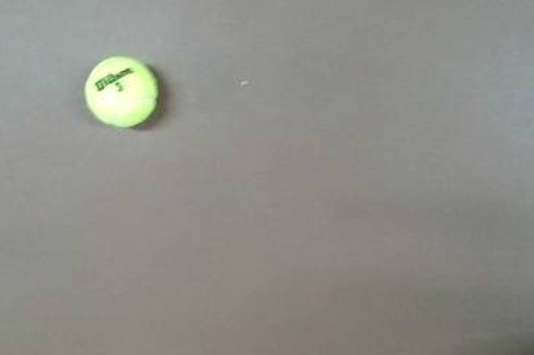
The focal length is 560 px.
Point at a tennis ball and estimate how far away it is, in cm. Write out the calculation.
Position in the image: (120, 90)
Edges: (85, 85), (156, 97)
Size in pixels = sqrt((156 - 85)^2 + (97 - 85)^2) = 72 px
Real size: about 7.0 cm
Depth = focal length * real size / size in pixels = 560 * 7.0 / 72 = 54.4 cm
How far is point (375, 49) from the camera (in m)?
0.570
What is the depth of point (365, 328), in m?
0.626
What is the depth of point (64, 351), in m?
0.661
